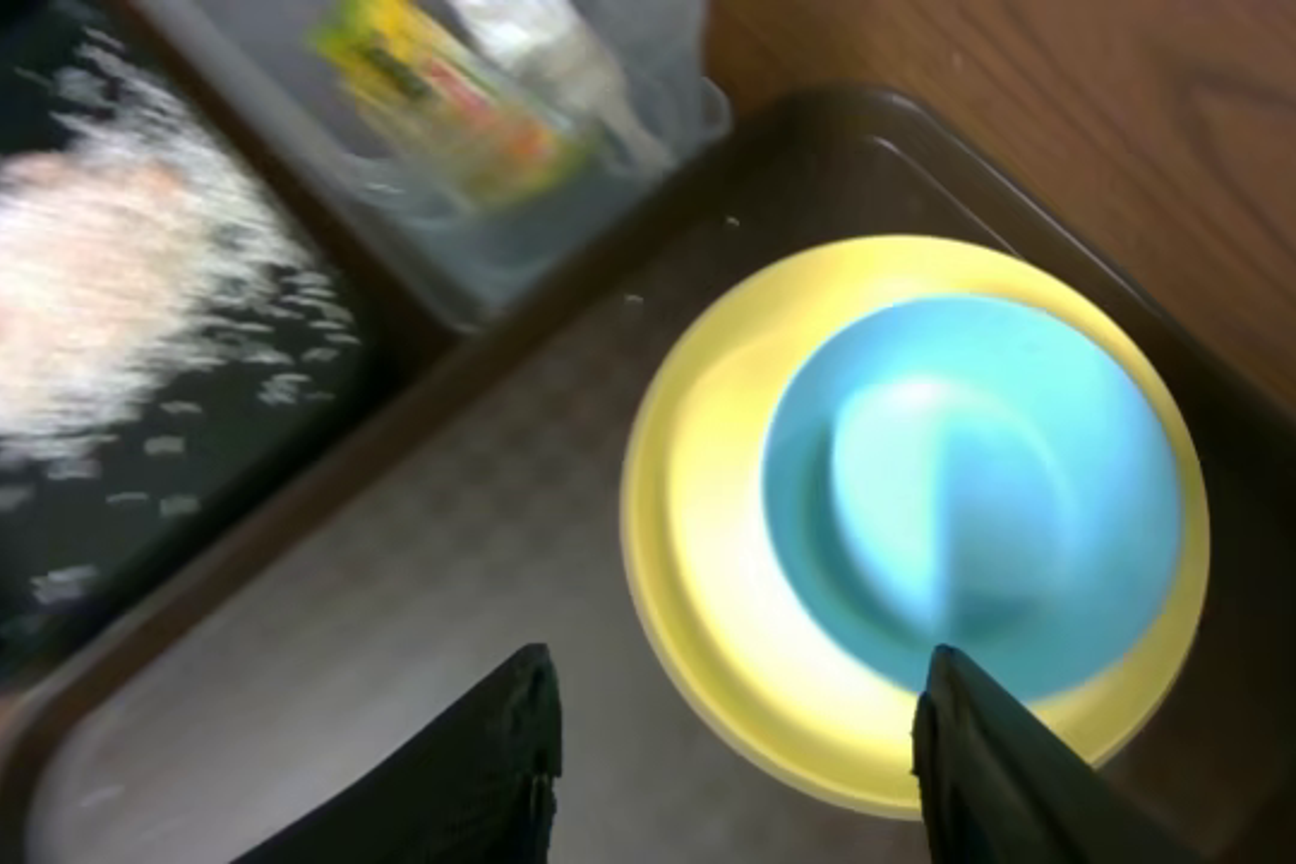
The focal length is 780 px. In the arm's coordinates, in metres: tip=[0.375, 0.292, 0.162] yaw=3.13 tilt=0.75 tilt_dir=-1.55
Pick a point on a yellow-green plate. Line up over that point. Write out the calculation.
Yellow-green plate: pixel (795, 704)
Going straight down, the gripper lands at: (746, 696)
Gap right in the picture ≈ 0.015 m
Gap up in the picture ≈ -0.003 m
Picture right, in the arm's axes = (cos(yaw), sin(yaw)) = (cos(3.13), sin(3.13)) = (-1.000, 0.012)
Picture up, in the arm's axes = (-sin(yaw), cos(yaw)) = (-0.012, -1.000)
Move = gap right × picture right + gap up × picture up = 0.015 × (-1.000, 0.012) + (-0.003) × (-0.012, -1.000) = (-0.015, 0.003) m
Goal = tip + move = (0.375, 0.292) + (-0.015, 0.003) = (0.360, 0.295) m
Length of the move = √((-0.015)² + 0.003²) = 0.015 m
Lined up before the move (within 0.02 m)? 0.015 < 0.02, so yes
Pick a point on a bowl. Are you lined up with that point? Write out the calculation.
Bowl: pixel (970, 488)
Going straight down, the gripper lands at: (746, 696)
Gap right in the picture ≈ 0.073 m
Gap up in the picture ≈ 0.065 m
Picture right, in the arm's axes = (cos(yaw), sin(yaw)) = (cos(3.13), sin(3.13)) = (-1.000, 0.012)
Picture up, in the arm's axes = (-sin(yaw), cos(yaw)) = (-0.012, -1.000)
Move = gap right × picture right + gap up × picture up = 0.073 × (-1.000, 0.012) + 0.065 × (-0.012, -1.000) = (-0.074, -0.064) m
Goal = tip + move = (0.375, 0.292) + (-0.074, -0.064) = (0.301, 0.228) m
Length of the move = √((-0.074)² + (-0.064)²) = 0.098 m
Lined up (within 0.02 m)? 0.098 ≥ 0.02, so no
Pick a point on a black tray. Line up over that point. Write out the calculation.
Black tray: pixel (193, 733)
Going straight down, the gripper lands at: (746, 696)
Gap right in the picture ≈ -0.181 m
Gap up in the picture ≈ -0.014 m
Picture right, in the arm's axes = (cos(yaw), sin(yaw)) = (cos(3.13), sin(3.13)) = (-1.000, 0.012)
Picture up, in the arm's axes = (-sin(yaw), cos(yaw)) = (-0.012, -1.000)
Move = gap right × picture right + gap up × picture up = -0.181 × (-1.000, 0.012) + (-0.014) × (-0.012, -1.000) = (0.181, 0.012) m
Goal = tip + move = (0.375, 0.292) + (0.181, 0.012) = (0.556, 0.304) m
Length of the move = √(0.181² + 0.012²) = 0.181 m
Lined up before the move (within 0.02 m)? 0.181 ≥ 0.02, so no
